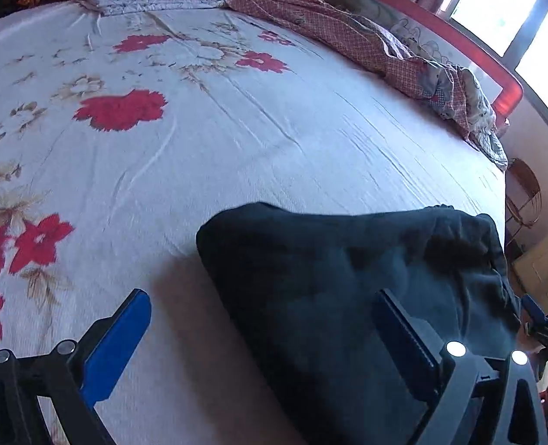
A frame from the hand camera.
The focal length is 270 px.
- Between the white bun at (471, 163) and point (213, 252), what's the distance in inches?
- This image doesn't seem to have a white bun in it.
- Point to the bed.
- (216, 136)
